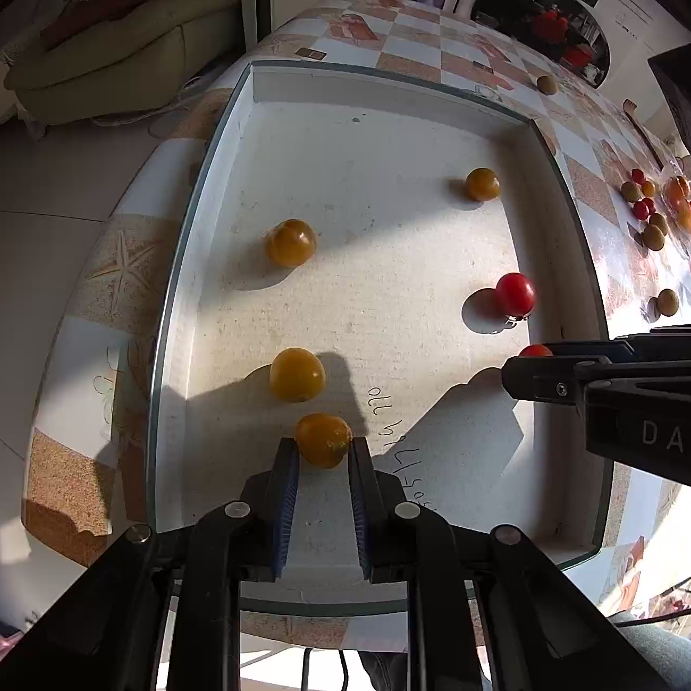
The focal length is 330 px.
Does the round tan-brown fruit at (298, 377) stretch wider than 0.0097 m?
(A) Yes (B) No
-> A
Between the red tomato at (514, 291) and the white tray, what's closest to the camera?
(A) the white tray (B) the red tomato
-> B
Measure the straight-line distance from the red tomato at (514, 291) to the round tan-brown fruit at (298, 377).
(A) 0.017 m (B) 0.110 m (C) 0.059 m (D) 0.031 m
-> B
